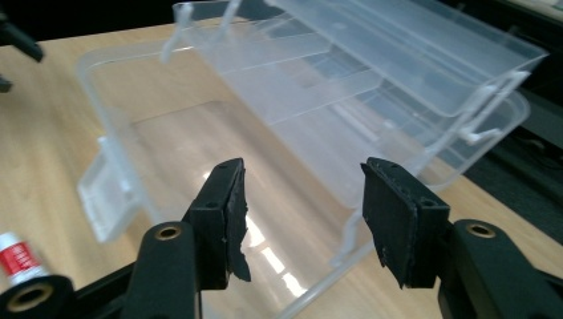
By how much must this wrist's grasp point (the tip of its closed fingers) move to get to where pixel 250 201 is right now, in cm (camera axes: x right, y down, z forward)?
(-4.3, 4.1, 21.4)

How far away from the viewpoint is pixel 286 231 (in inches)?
12.15

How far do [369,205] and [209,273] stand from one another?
54mm

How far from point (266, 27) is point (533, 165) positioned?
6.108 ft

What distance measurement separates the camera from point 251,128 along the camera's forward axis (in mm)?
407

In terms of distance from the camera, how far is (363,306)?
0.889ft

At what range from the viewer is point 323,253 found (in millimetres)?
299

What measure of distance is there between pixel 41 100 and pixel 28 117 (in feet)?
0.117

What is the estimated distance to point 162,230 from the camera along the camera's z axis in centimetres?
6.8

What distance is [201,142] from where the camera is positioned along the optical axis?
1.228 feet

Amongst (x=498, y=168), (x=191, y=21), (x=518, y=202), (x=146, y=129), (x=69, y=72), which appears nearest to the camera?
(x=191, y=21)

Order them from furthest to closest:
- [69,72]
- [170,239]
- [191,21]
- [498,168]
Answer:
[498,168]
[69,72]
[191,21]
[170,239]

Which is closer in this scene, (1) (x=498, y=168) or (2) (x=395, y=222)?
(2) (x=395, y=222)

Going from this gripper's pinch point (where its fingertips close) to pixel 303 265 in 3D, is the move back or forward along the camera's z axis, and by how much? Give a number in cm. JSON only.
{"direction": "forward", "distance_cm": 17.5}

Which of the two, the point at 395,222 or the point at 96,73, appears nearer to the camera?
the point at 395,222

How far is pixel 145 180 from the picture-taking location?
32.3cm

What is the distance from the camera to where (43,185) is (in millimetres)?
298

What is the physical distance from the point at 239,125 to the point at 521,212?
1.510 meters

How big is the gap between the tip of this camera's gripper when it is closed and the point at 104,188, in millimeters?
202

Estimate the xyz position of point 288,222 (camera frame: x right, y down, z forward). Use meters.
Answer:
(0.009, 0.069, 0.316)

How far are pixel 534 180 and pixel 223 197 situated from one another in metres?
1.936

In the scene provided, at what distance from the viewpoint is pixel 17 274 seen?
9.07 inches

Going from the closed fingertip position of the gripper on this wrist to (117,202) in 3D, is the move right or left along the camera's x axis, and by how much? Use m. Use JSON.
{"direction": "left", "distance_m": 0.137}

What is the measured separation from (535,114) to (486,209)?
1303mm

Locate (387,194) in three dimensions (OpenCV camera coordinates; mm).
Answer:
(31, 10, 83)

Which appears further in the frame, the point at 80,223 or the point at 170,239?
the point at 80,223

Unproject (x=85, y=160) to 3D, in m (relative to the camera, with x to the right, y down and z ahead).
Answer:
(-0.222, 0.001, 0.327)
